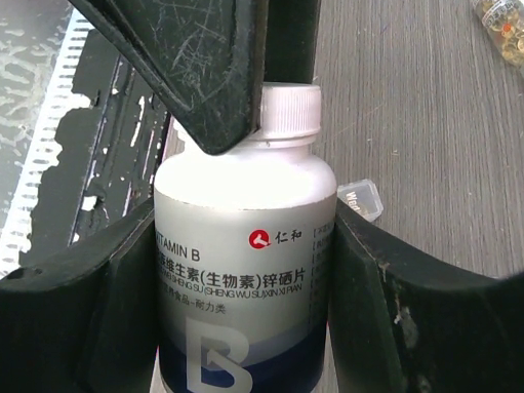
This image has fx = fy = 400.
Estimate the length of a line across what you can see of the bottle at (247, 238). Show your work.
Actual span ~ 4.4 cm
Edge pixels: (157, 238), (330, 238)
Apparent span = 330 - 157 = 173 px
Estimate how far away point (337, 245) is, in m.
0.105
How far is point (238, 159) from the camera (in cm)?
9.4
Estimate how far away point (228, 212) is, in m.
0.090
